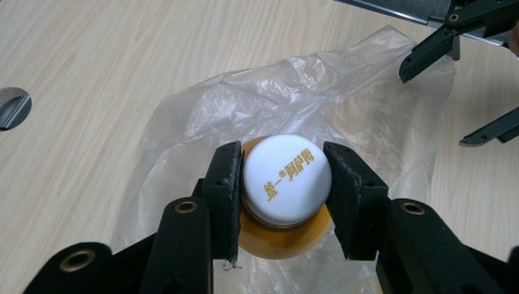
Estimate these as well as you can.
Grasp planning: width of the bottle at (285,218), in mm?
roughly 29 mm

